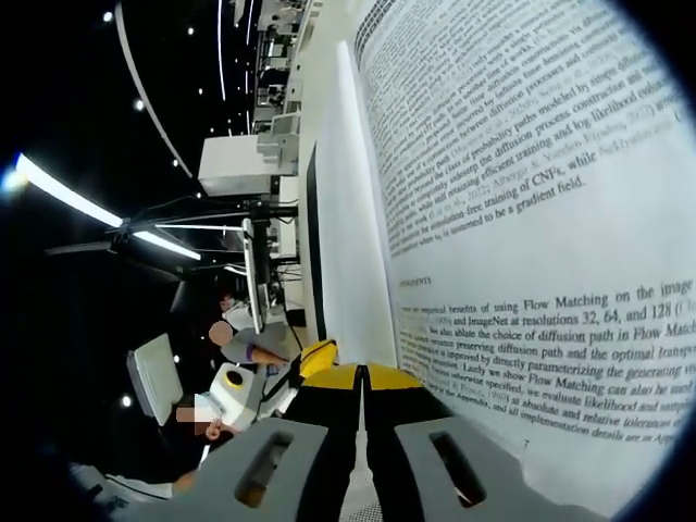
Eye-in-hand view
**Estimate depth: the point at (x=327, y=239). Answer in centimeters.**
23.5

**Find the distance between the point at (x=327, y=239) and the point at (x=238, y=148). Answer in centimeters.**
446.8

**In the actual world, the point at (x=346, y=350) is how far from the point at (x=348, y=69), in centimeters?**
23.4

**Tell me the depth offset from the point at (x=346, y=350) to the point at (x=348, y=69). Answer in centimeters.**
-6.3

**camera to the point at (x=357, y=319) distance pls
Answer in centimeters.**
15.6

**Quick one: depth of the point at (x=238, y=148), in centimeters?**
347.2

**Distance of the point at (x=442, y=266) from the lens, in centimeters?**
6.8

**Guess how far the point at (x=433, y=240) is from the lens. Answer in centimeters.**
7.1

